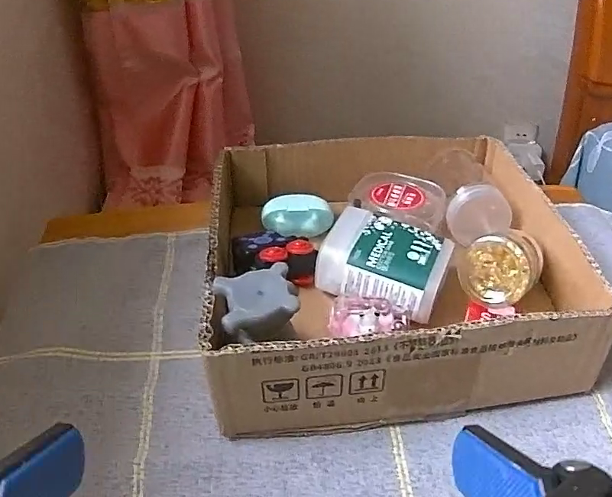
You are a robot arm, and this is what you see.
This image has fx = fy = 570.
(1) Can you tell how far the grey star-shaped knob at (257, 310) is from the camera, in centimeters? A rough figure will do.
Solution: 30
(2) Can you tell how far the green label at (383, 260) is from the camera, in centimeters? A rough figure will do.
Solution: 37
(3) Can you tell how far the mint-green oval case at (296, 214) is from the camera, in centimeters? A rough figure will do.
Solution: 47
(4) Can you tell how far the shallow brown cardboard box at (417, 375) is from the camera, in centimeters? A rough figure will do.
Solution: 31
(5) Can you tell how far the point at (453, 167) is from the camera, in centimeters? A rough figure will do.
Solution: 52
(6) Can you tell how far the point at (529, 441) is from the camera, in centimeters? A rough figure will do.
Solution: 33
